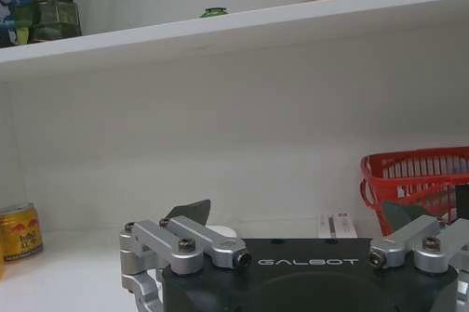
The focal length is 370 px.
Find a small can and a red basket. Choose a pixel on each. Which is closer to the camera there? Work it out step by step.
Small can: pixel (19, 227), depth ~ 62.8 cm
Red basket: pixel (422, 177), depth ~ 46.7 cm
Depths: 46.7 < 62.8
Answer: red basket
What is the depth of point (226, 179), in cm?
70.7
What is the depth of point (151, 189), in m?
0.735
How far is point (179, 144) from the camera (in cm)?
71.4
